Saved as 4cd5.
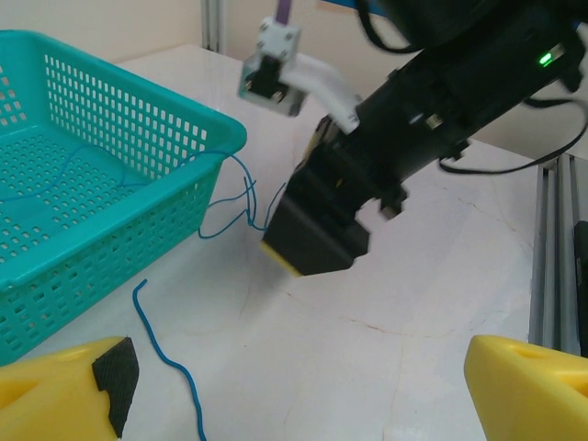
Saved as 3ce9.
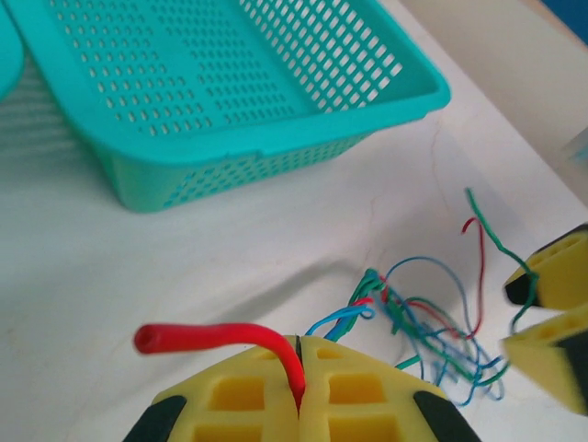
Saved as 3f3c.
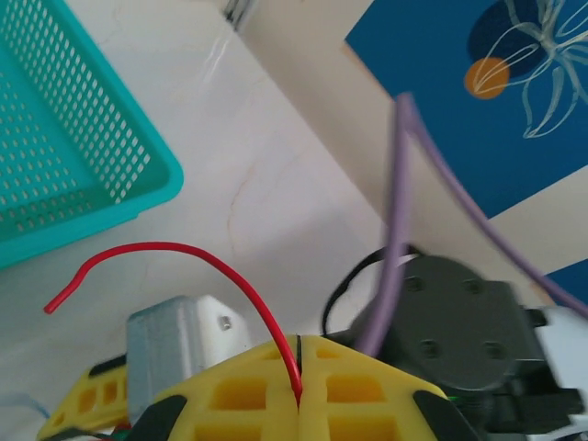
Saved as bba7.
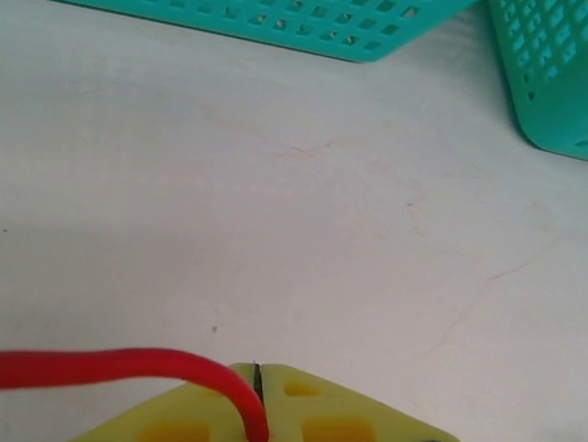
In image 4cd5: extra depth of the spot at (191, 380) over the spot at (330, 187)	3.6 centimeters
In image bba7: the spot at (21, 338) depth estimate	14.3 centimeters
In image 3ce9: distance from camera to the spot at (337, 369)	7.3 centimeters
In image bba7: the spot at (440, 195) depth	22.6 centimeters
